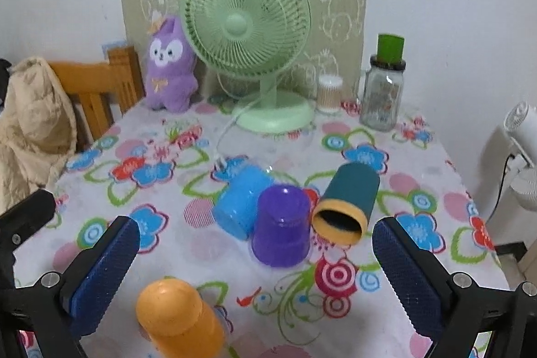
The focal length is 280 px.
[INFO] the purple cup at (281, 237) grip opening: 6 centimeters
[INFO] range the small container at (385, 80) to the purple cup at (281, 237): 37 centimeters
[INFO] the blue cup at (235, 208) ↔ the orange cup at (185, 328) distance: 15 centimeters
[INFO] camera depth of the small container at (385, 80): 48 centimeters
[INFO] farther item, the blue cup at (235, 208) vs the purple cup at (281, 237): the blue cup
